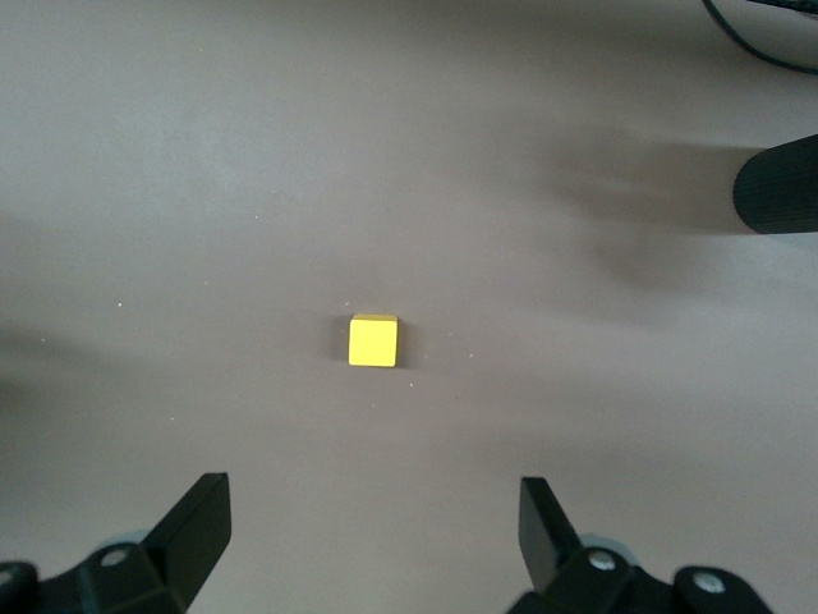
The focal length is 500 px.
### Any idea how wide the block located at (373,340) is? Use cm. Return JSON.
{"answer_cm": 5.4}

